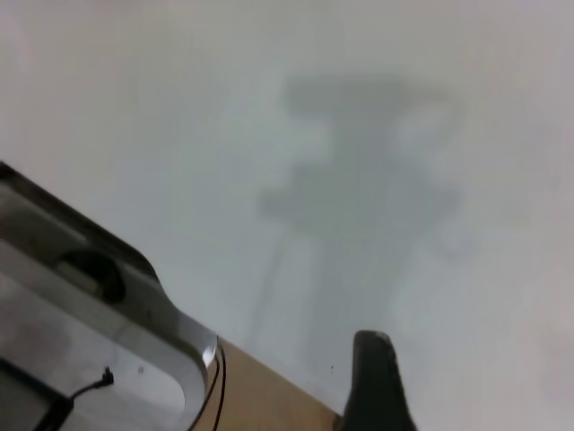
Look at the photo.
Input: For the log: distance between the point at (384, 191) and the point at (331, 339)? Give it in mm.
Output: approximately 138 mm
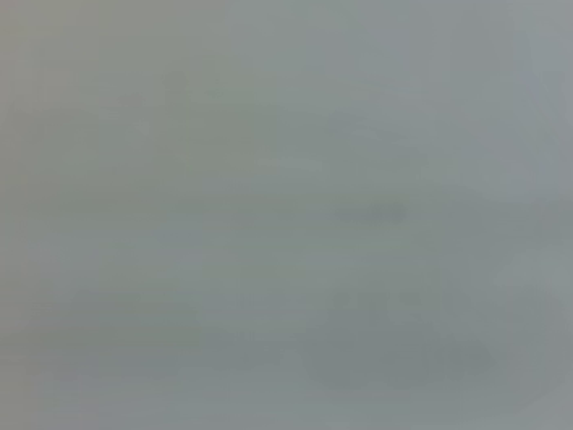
Input: For the log: distance between the point at (70, 270) and the point at (475, 340)? Give it in mm.
Output: approximately 213 mm
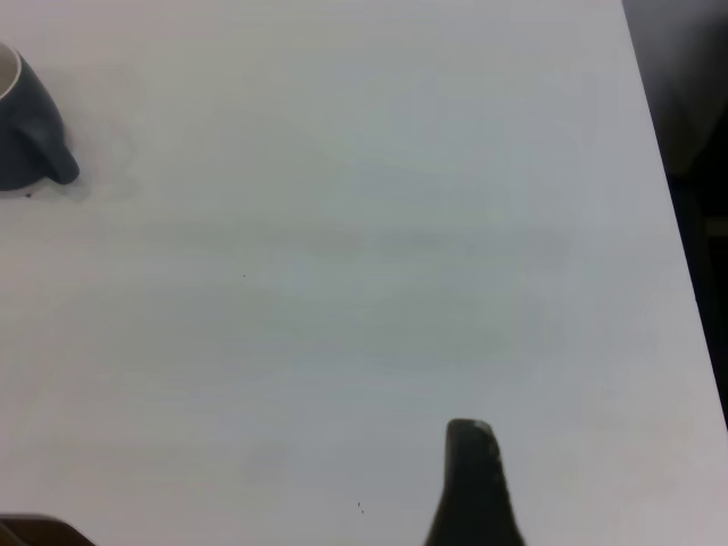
Input: For the log: distance between the point at (324, 365) and the point at (650, 77)? Give it in mm.
Output: approximately 746 mm
